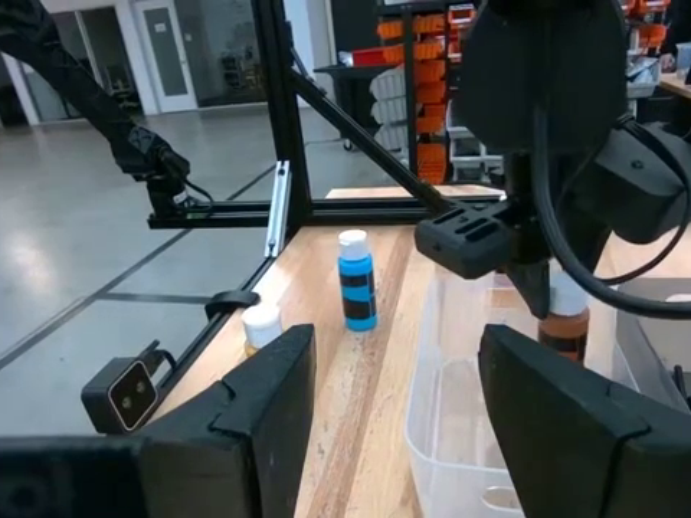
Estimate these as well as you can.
The left/right gap between the gripper fingers and the blue paint bottle measures 0.2 inches left.
